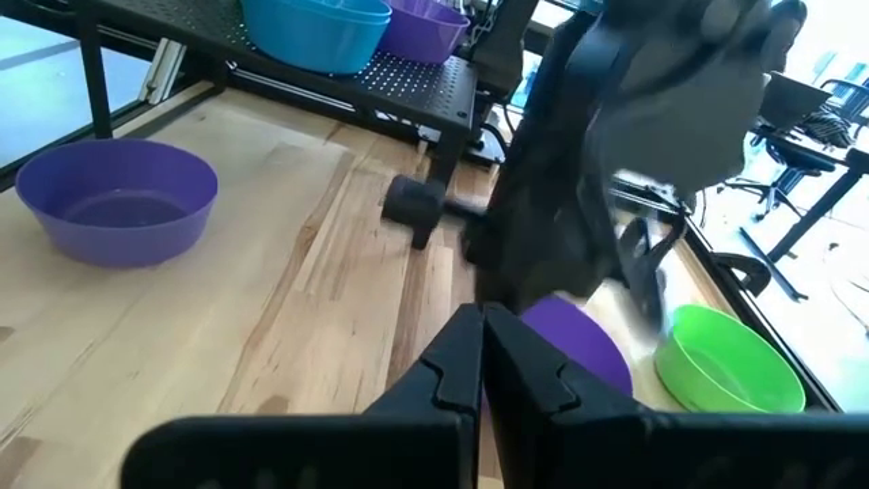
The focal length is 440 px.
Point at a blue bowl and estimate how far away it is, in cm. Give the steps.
Pixel: (306, 33)
Endpoints: (244, 21), (373, 48)
Apparent size = sqrt((373 - 244)^2 + (48 - 21)^2) = 132 px
True size ≈ 9.7 cm
Depth = focal length * true size / apparent size = 440 * 9.7 / 132 = 32.3 cm
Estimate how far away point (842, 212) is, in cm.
352.9
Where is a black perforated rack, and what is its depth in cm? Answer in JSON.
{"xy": [421, 93], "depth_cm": 38.3}
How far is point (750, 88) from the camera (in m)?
0.169
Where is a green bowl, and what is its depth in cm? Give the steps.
Pixel: (743, 382)
Endpoints: (655, 357), (784, 360)
Apparent size = sqrt((784 - 655)^2 + (360 - 357)^2) = 129 px
True size ≈ 11.7 cm
Depth = focal length * true size / apparent size = 440 * 11.7 / 129 = 39.9 cm
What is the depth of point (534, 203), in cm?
23.0
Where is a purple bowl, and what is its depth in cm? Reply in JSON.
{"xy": [118, 194], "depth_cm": 35.5}
